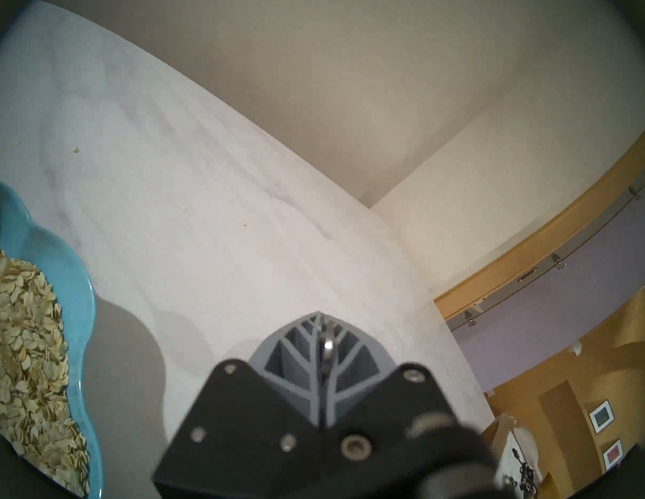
the surface at (290, 79) compared to the surface at (353, 291), nearer	The surface at (353, 291)
the surface at (259, 95) / the surface at (84, 359) distance	89.6 centimeters
depth difference (the surface at (259, 95) farther than the surface at (84, 359))	67.1 centimeters
